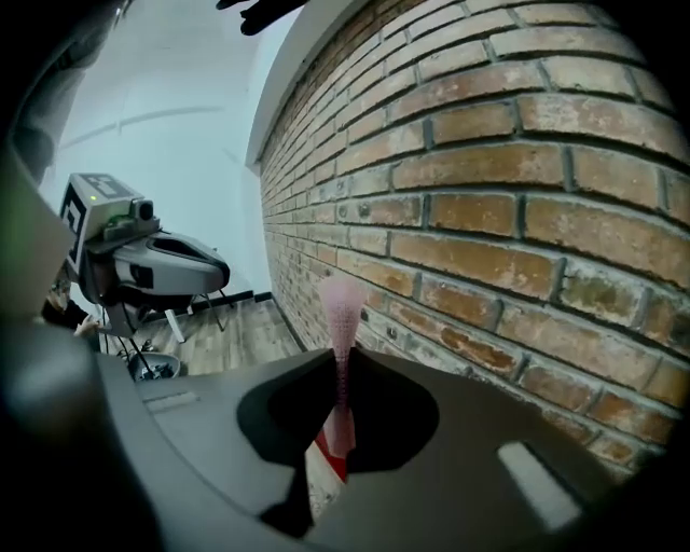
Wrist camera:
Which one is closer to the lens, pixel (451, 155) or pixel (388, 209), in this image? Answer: Pixel (451, 155)
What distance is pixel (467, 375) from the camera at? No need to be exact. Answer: ~7 inches
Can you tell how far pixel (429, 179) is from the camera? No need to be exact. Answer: ~8 inches
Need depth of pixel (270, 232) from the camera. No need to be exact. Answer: ~48 inches
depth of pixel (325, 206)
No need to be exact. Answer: ~18 inches
